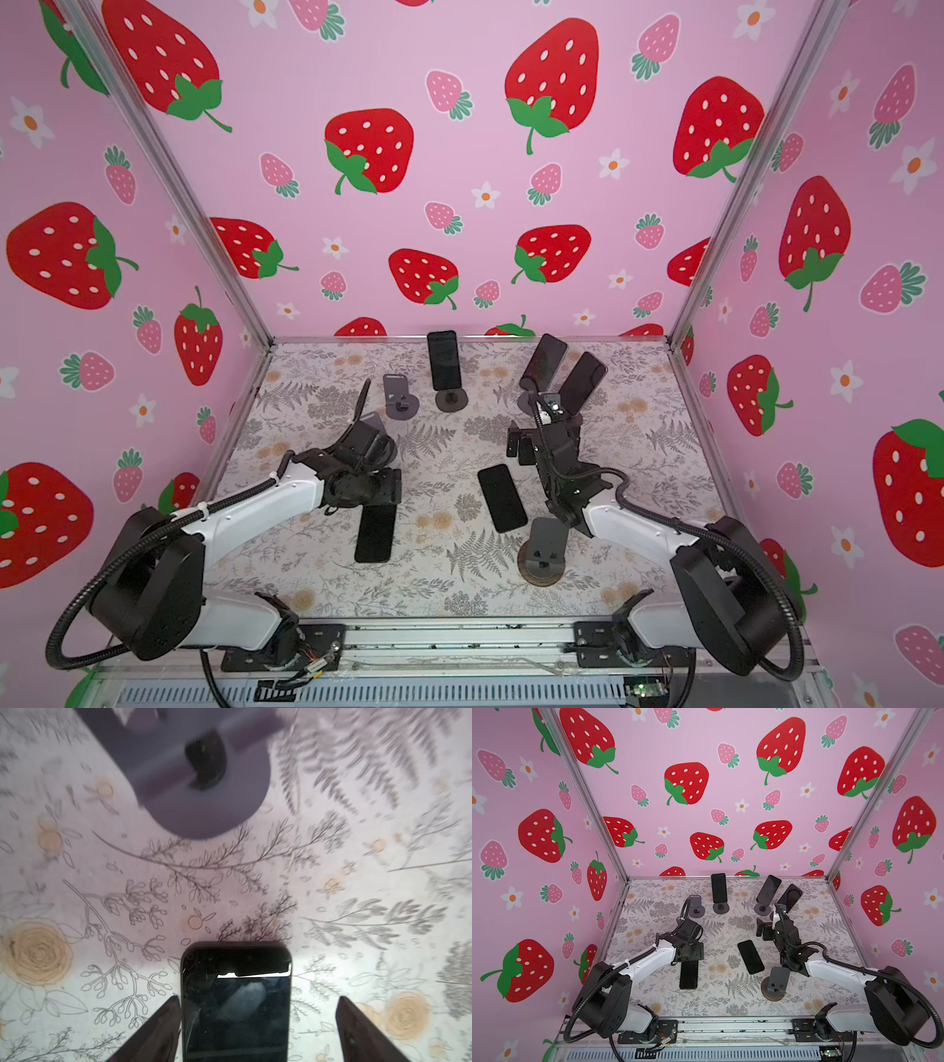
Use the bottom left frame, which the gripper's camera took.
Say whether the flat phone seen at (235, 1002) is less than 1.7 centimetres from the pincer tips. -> no
